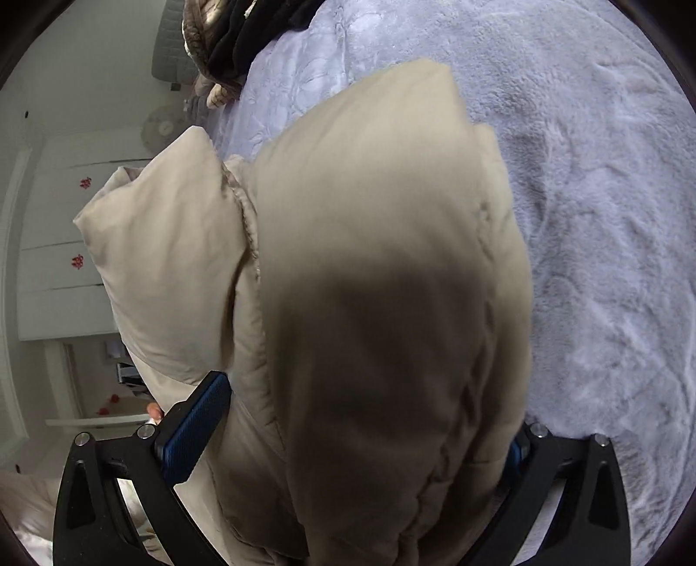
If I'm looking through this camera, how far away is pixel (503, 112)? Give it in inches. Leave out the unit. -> 2.4
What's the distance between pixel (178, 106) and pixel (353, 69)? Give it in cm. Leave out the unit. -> 220.4
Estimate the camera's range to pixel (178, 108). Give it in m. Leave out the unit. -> 1.376
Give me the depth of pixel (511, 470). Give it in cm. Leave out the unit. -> 6.3
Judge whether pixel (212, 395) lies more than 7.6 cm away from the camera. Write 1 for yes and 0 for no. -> 1
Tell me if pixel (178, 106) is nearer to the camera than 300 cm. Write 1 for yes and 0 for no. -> 1
